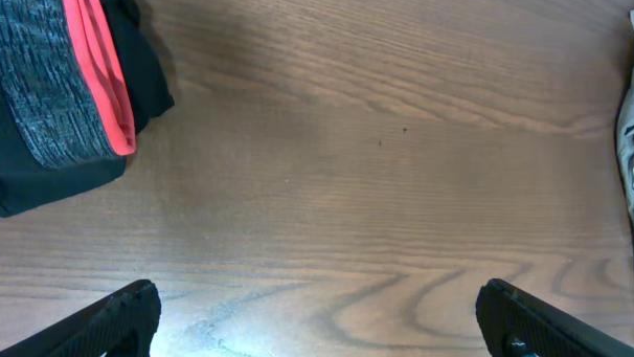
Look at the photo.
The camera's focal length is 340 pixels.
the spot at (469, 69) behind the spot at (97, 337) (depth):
14.7 inches
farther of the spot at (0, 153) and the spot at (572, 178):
the spot at (572, 178)
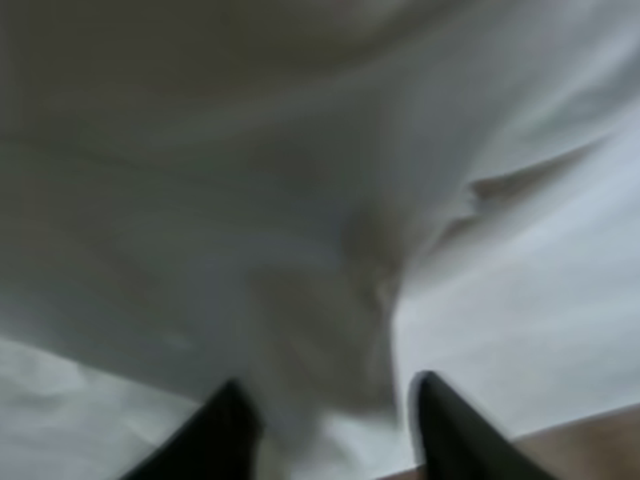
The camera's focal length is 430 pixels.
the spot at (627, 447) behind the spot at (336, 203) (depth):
1.4 inches
